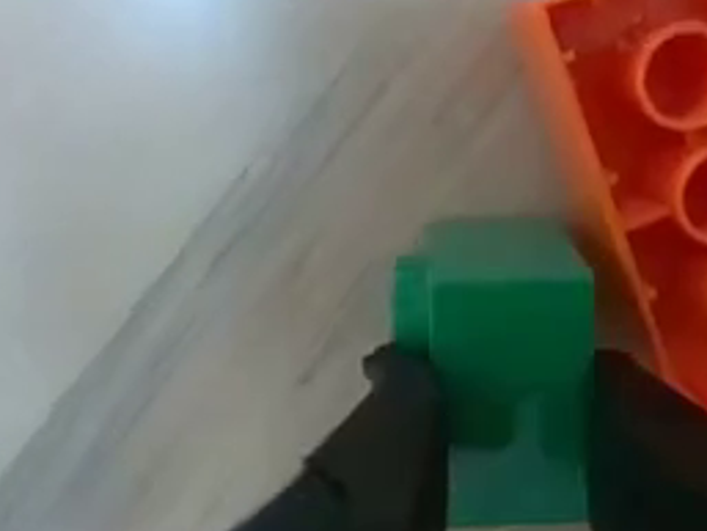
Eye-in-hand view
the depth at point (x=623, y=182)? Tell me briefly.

Depth: 116 millimeters.

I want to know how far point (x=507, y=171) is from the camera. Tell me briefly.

Estimated at 130 millimeters.

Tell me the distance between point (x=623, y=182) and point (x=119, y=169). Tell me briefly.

Best guess: 70 millimeters.

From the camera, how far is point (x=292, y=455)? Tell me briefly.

The depth is 141 millimeters.

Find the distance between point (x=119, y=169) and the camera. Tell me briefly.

Point (x=119, y=169) sits about 129 millimeters away.

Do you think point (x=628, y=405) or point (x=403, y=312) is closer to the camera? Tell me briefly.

Closer: point (x=628, y=405)

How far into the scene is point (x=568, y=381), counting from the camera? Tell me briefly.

It's roughly 100 millimeters from the lens.

